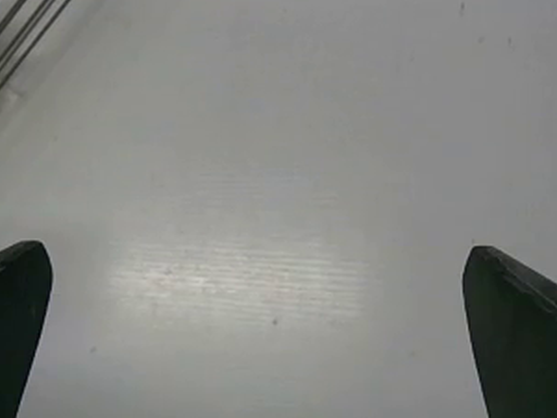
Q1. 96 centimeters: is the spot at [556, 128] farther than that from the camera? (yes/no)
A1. No

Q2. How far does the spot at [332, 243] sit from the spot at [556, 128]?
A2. The distance separating the spot at [556, 128] and the spot at [332, 243] is roughly 17.3 centimeters.

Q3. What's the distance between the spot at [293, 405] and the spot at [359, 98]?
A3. The distance from the spot at [293, 405] to the spot at [359, 98] is 22.3 centimeters.

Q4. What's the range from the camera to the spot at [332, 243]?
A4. The camera is separated from the spot at [332, 243] by 52.1 centimeters.

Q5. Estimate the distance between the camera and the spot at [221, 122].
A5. From where the picture was taken, the spot at [221, 122] is about 56.0 centimeters away.

